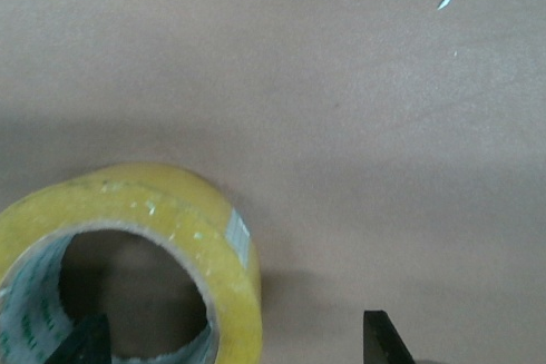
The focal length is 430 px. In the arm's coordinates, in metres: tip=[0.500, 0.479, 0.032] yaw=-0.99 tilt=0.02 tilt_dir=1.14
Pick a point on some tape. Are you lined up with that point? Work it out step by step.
Tape: at (7, 320)
Spot straight below the gripper: (237, 319)
Gap right in the image ~ -0.077 m
Gap up in the image ~ 0.009 m
Image right, in the arm's axes = (cos(yaw), sin(yaw)) = (cos(-0.99), sin(-0.99)) = (0.549, -0.836)
Image up, in the arm's axes = (-sin(yaw), cos(yaw)) = (0.836, 0.549)
Move = gap right * image right + gap up * image up = -0.077 * (0.549, -0.836) + 0.009 * (0.836, 0.549) = (-0.035, 0.069) m
Goal = tip + move = (0.500, 0.479) + (-0.035, 0.069) = (0.465, 0.548) m
Length of the move = sqrt((-0.035)**2 + 0.069**2) = 0.077 m
Lined up (within 0.02 m)? 0.077 >= 0.02, so no
